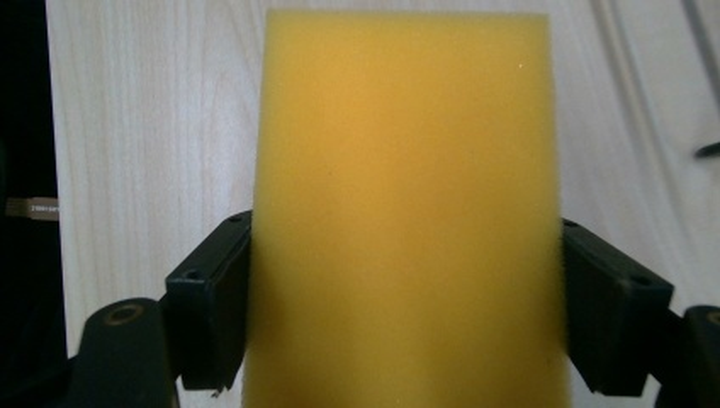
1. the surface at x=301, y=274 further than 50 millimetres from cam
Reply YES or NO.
YES
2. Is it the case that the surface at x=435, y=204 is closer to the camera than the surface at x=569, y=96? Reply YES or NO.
YES
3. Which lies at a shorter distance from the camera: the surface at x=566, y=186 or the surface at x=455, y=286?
surface at x=455, y=286
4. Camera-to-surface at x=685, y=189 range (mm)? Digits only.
135
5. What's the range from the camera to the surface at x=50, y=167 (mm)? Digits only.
228
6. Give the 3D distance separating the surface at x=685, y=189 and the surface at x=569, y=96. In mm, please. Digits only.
54
